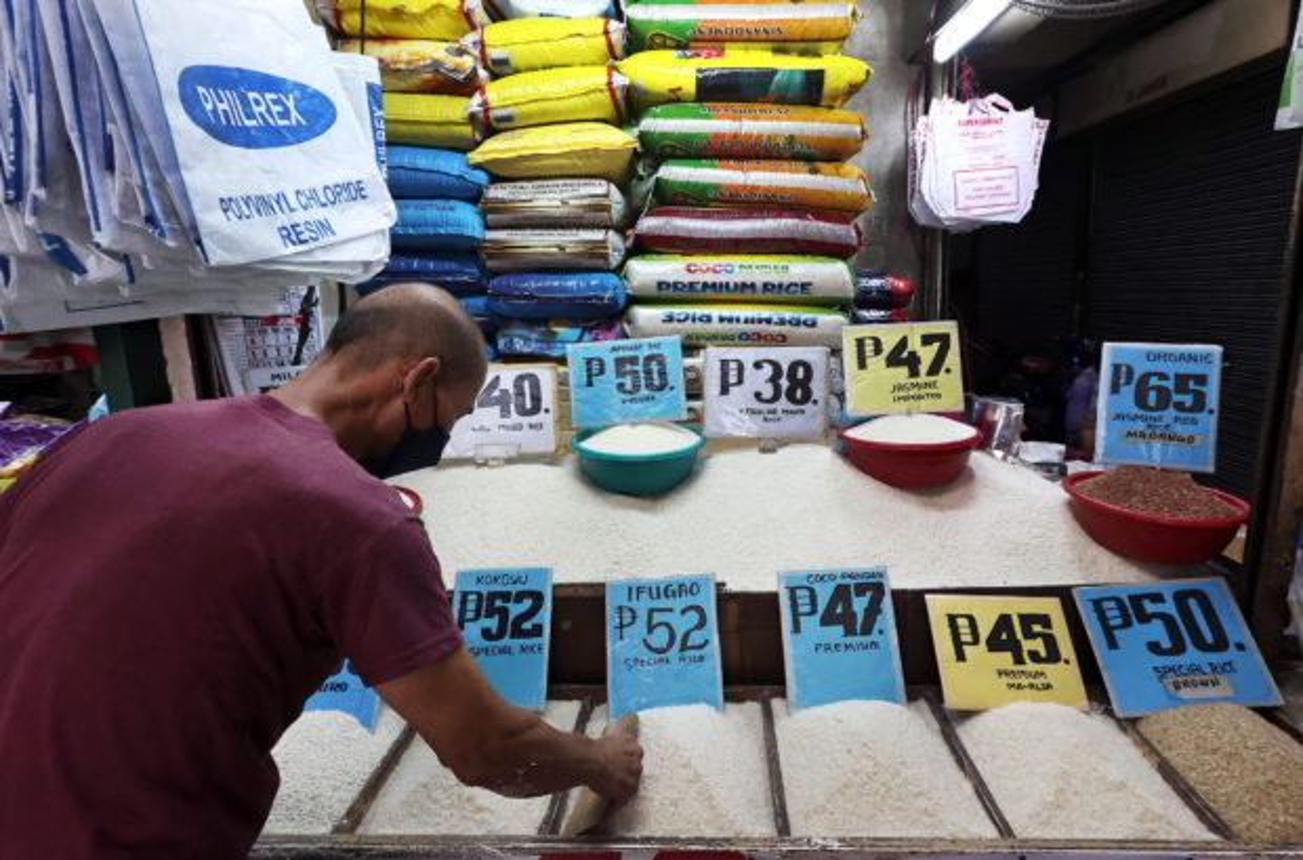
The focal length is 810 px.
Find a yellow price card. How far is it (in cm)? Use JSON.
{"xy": [1003, 652], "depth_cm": 140.6}
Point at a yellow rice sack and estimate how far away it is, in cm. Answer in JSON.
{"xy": [740, 78], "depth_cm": 225.5}
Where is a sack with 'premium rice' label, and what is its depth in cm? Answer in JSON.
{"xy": [740, 278], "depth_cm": 227.5}
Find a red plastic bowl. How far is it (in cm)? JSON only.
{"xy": [1152, 528], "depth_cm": 143.5}
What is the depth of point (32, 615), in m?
0.818
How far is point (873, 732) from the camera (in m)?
1.292
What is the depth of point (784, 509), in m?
1.636
